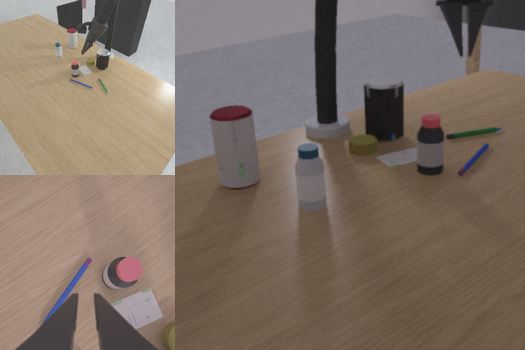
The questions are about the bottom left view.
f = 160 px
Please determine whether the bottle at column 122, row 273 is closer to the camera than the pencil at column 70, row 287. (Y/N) Y
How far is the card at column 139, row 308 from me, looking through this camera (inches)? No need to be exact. 11 inches
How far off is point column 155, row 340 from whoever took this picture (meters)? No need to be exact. 0.28 meters
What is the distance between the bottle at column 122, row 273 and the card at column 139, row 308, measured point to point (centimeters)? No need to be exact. 12 centimeters
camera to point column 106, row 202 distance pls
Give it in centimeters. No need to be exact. 32 centimeters
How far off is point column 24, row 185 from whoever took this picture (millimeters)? 316 millimeters
